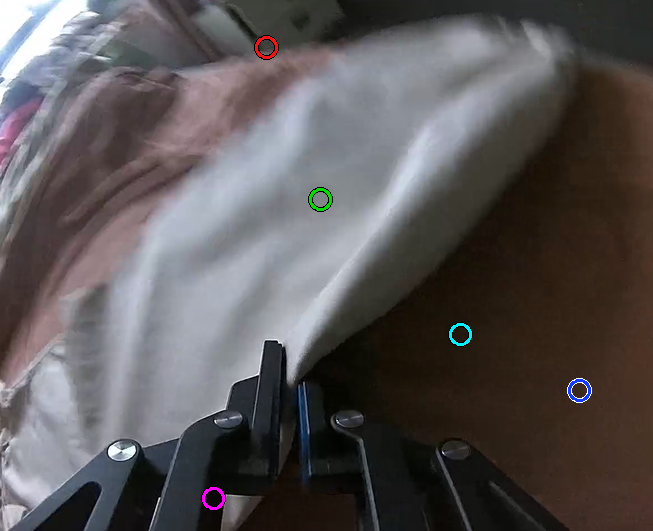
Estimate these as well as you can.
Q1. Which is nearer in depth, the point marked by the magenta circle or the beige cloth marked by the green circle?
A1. the point marked by the magenta circle

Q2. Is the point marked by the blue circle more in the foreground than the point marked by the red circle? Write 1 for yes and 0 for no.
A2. 1

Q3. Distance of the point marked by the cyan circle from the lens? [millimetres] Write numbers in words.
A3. one hundred forty-seven millimetres

